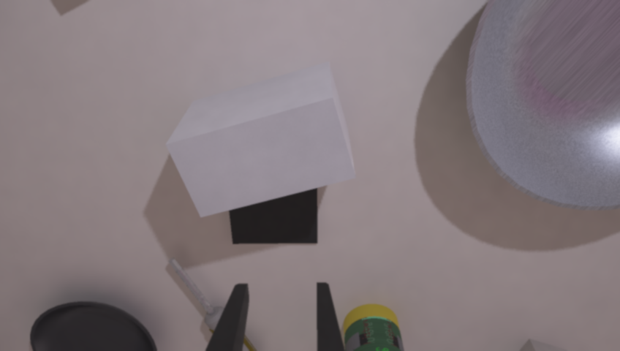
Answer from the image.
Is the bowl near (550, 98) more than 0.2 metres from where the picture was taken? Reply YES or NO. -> YES
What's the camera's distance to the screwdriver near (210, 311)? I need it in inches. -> That's 16.0 inches.
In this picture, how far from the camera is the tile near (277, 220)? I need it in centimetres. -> 37.4 centimetres, roughly.
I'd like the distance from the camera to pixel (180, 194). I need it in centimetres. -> Looks like 36.7 centimetres.
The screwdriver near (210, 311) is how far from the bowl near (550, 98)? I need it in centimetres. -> It comes to 30.6 centimetres.
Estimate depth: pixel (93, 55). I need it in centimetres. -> About 31.7 centimetres.
